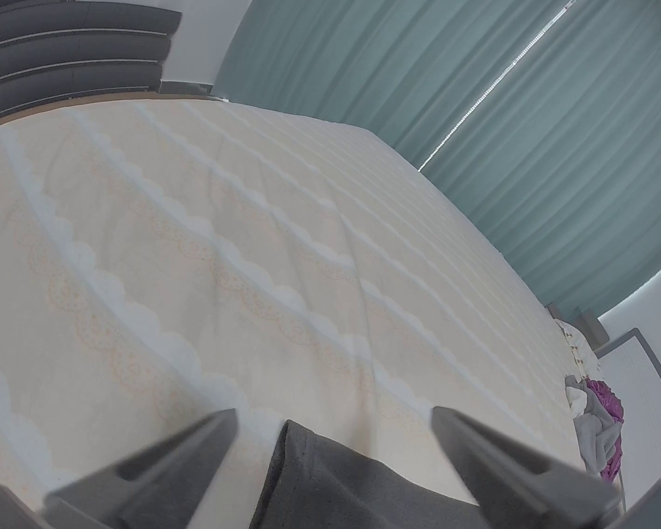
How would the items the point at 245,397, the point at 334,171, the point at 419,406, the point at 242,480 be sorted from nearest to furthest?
the point at 242,480 < the point at 245,397 < the point at 419,406 < the point at 334,171

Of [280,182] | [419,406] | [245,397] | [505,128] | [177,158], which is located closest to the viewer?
[245,397]

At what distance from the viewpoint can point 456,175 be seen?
1.334m

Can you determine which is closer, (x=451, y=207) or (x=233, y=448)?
(x=233, y=448)

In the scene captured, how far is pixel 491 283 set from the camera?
532mm

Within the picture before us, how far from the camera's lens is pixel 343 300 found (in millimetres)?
193

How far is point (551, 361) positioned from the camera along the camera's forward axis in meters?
0.510

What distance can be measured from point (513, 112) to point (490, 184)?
17.77 inches

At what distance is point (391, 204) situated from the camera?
1.460ft

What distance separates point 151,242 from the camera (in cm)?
13.4

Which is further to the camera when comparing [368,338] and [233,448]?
[368,338]

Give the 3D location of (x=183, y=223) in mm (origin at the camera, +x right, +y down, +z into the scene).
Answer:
(-105, -32, 159)

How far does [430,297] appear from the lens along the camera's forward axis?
0.282 meters

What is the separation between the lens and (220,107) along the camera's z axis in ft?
1.139

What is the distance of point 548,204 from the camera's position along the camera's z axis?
1.155m

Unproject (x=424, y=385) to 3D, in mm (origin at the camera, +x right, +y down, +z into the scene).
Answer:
(79, 99, 177)

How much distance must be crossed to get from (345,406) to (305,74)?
1.946 meters

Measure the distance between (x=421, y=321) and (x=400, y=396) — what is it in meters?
0.098

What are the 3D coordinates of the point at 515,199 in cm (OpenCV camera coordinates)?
(111.0, -42.5, 123.5)

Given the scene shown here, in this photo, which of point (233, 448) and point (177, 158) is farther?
point (177, 158)

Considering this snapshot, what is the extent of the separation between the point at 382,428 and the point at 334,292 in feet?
0.351

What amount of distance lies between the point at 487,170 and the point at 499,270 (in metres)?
0.837

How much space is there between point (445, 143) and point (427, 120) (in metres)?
0.171
